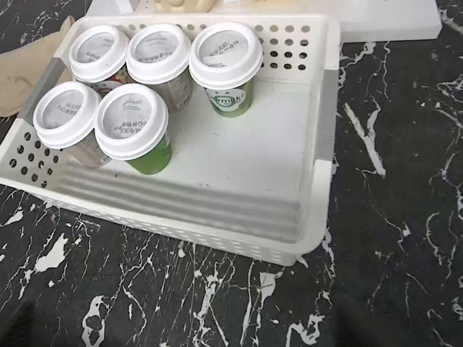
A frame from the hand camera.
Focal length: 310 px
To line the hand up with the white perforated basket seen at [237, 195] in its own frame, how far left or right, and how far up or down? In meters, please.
Right by 0.049 m; down by 0.098 m
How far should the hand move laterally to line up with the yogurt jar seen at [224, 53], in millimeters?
Right by 36 mm
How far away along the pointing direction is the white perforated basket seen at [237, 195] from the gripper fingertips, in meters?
0.189 m
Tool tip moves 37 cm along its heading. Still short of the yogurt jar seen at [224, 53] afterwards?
No
